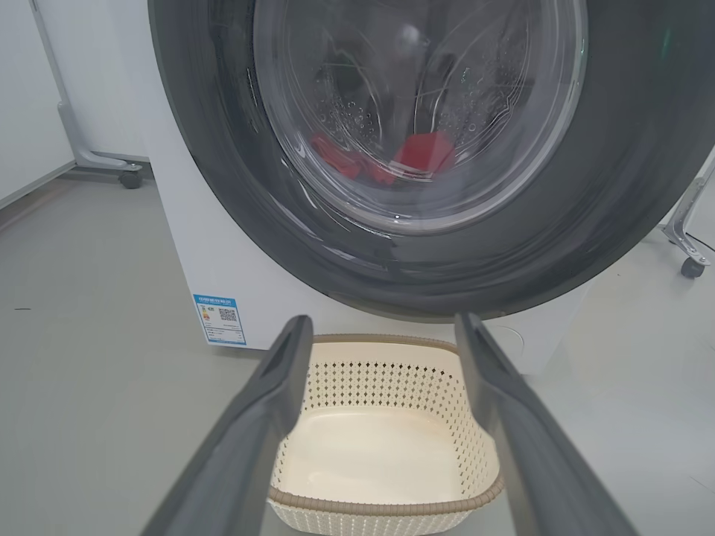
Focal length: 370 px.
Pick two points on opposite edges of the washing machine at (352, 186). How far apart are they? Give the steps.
True size ≈ 52.2 cm
Edges: (158, 186), (685, 186)
Apparent size = 685 − 158 = 527 px
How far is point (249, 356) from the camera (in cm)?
61.1
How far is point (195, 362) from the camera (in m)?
0.587
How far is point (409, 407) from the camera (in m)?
0.532
